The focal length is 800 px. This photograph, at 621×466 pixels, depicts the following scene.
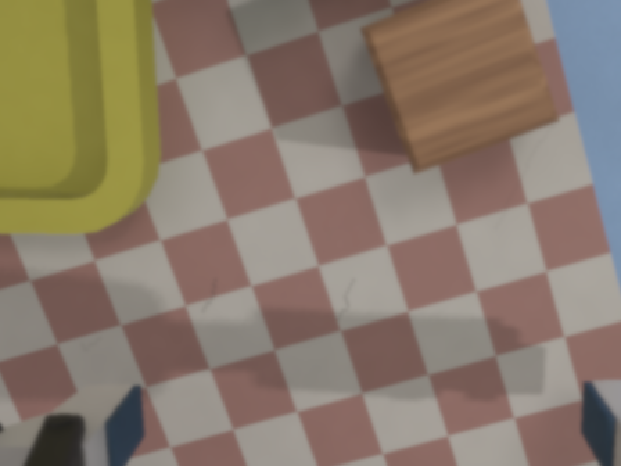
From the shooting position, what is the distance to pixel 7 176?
0.169 metres

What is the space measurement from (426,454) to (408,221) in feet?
0.173

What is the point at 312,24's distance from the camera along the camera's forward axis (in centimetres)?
15.8

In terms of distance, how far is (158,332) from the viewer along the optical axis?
0.577 ft

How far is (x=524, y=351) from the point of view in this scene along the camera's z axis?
0.168 metres

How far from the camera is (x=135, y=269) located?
6.82 inches

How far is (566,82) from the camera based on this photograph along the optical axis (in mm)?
155

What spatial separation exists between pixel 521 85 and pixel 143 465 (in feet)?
0.387

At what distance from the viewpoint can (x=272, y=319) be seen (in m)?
0.172

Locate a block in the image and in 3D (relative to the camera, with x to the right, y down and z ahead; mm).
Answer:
(460, 72), at (25, -26, 131)

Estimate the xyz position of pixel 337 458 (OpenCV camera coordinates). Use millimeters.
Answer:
(6, 50, 178)

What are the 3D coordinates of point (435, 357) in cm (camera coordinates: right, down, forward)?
(2.7, 2.7, 17.0)

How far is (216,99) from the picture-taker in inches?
6.43
